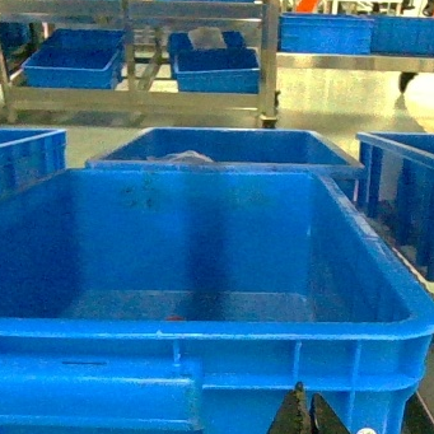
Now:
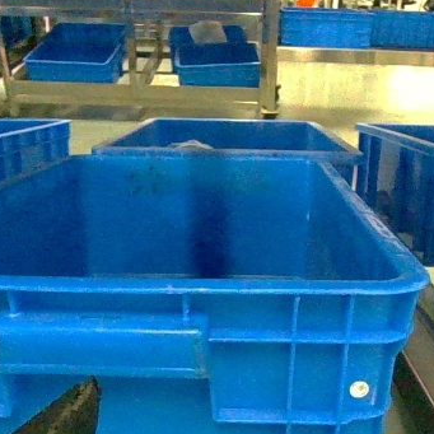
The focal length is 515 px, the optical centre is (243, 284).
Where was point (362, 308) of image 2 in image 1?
[369, 353]
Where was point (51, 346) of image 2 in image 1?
[29, 396]
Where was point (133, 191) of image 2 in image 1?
[127, 206]
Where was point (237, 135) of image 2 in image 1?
[235, 145]
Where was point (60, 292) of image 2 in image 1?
[39, 336]
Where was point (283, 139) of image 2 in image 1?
[282, 149]
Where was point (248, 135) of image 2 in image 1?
[247, 145]
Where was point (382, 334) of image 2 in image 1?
[391, 379]
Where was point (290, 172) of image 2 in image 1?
[290, 186]
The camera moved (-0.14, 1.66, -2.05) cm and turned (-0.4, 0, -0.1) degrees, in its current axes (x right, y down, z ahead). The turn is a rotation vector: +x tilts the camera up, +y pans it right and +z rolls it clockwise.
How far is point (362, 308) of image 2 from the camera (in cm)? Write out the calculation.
In image 1: (369, 353)
Lens distortion: small
Without the rotation = (369, 353) rotated by (0.4, 0, 0.1) degrees = (369, 350)
Shift in y = 350 - 308 = 42 px
Pixels from centre = 350 - 284 = 66 px
Depth = (focal length * move down - pixels from centre * move ahead) / shift = (515 * 1.66 - 66 * (-2.05)) / 42 = (854.9 - (-135.3)) / 42 = 990.2 / 42 = 23.6 cm
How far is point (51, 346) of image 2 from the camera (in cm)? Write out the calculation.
In image 1: (29, 396)
Lens distortion: small
Without the rotation = (29, 396) rotated by (0.4, 0, 0.1) degrees = (29, 392)
Shift in y = 392 - 346 = 46 px
Pixels from centre = 392 - 284 = 108 px
Depth = (focal length * move down - pixels from centre * move ahead) / shift = (515 * 1.66 - 108 * (-2.05)) / 46 = (854.9 - (-221.4)) / 46 = 1076.3 / 46 = 23.4 cm
